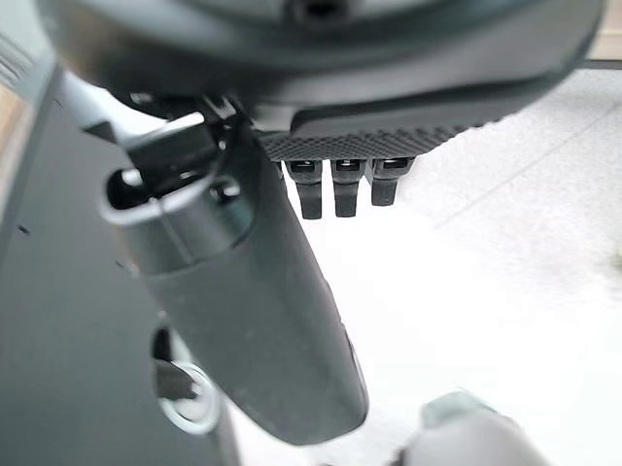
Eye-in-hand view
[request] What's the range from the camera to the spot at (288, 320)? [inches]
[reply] 2.5 inches
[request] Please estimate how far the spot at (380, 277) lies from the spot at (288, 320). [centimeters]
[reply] 52.1 centimeters
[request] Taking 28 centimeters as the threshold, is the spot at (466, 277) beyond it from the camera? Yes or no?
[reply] yes
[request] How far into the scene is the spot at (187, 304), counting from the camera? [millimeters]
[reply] 57 millimeters
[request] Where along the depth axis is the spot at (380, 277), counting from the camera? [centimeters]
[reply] 56.2 centimeters
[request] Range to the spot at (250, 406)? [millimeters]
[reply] 73 millimeters
